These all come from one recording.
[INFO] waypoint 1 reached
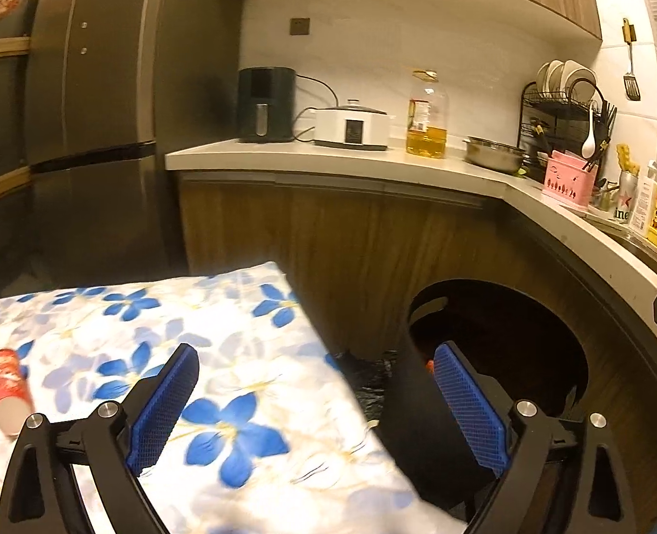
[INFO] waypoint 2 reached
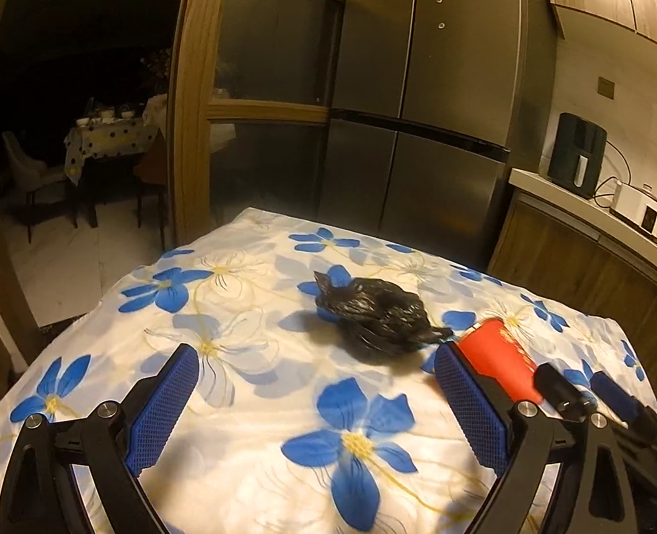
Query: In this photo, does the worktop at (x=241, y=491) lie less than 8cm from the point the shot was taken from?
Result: No.
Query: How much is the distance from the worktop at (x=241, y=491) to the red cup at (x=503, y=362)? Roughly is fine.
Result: That's roughly 19cm.
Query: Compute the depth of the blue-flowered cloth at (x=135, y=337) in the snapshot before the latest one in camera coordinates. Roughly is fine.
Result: Its depth is about 30cm.
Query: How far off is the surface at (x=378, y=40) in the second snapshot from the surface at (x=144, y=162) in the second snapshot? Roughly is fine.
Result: The distance is about 135cm.
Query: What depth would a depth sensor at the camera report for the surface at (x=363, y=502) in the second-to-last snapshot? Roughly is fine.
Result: Maybe 18cm.
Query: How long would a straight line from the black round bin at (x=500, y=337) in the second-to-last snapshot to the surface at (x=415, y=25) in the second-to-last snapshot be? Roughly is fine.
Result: 129cm
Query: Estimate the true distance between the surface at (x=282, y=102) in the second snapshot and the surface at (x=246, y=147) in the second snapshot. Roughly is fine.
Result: I'd say 22cm.
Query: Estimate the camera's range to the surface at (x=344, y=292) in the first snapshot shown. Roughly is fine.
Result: 92cm, roughly.
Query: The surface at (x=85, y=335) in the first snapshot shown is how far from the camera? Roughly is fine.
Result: Maybe 28cm.
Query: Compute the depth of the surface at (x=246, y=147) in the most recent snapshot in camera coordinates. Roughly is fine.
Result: The surface at (x=246, y=147) in the most recent snapshot sits about 104cm away.
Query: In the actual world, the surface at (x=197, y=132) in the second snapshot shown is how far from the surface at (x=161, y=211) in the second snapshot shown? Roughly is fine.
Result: 114cm or so.
